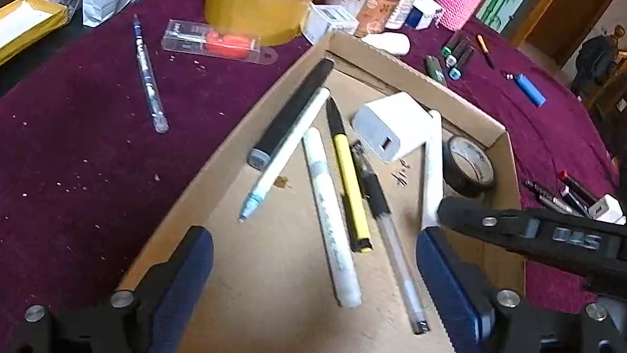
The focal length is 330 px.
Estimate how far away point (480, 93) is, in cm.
43.3
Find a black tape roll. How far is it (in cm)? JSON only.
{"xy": [468, 170], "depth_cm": 28.0}
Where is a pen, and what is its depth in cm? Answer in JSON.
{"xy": [360, 236], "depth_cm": 20.0}
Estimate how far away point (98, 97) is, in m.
0.205
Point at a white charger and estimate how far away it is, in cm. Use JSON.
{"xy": [393, 126], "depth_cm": 25.0}
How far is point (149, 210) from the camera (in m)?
0.173
